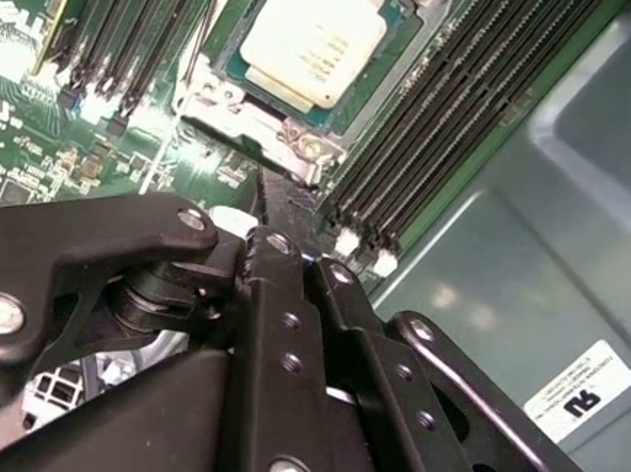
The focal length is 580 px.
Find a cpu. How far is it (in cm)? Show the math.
Position in the image: (319, 35)
Edge pixels: (264, 3), (364, 66)
Apparent span = √((364 − 264)² + (66 − 3)²) = 118 px
Actual span ≈ 4.3 cm
Depth = focal length × actual span / apparent span = 580 × 4.3 / 118 = 21.1 cm
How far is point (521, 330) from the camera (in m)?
0.182
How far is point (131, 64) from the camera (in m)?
0.219
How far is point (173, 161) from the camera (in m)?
0.242
